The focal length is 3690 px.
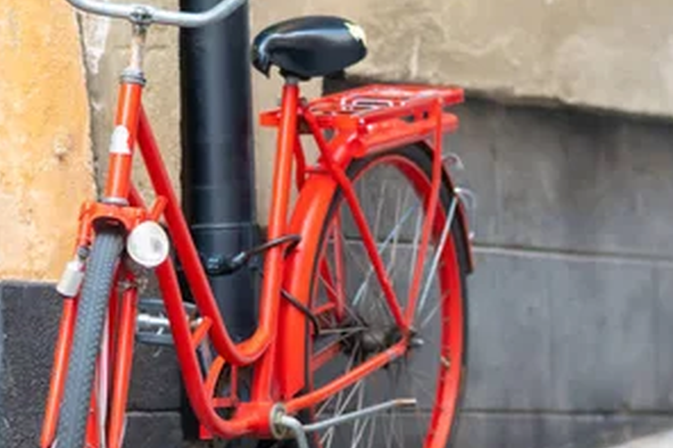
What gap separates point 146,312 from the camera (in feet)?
26.5

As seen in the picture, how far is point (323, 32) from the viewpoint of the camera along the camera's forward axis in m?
8.90

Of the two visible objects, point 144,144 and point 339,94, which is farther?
point 339,94

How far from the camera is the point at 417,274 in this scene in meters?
9.87

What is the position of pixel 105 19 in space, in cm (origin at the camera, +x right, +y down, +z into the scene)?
(-57, -50, 913)

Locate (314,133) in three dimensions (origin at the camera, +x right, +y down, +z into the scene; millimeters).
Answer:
(-54, -226, 9198)

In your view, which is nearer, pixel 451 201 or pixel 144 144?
pixel 144 144

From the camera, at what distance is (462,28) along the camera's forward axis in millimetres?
11135

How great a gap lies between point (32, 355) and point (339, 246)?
1.29 metres

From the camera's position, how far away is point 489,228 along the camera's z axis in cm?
1150

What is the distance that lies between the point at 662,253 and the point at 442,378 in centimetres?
239

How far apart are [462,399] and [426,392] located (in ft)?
0.72

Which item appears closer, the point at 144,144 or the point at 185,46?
the point at 144,144

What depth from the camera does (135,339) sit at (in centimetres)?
792

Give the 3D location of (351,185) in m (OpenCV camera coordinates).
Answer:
(0.04, -0.10, 9.37)

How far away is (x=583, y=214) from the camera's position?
12.1m

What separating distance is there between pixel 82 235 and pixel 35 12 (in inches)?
49.7

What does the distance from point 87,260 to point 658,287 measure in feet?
17.9

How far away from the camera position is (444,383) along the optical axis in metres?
10.5

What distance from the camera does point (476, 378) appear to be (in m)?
11.3

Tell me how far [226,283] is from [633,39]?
3342 mm
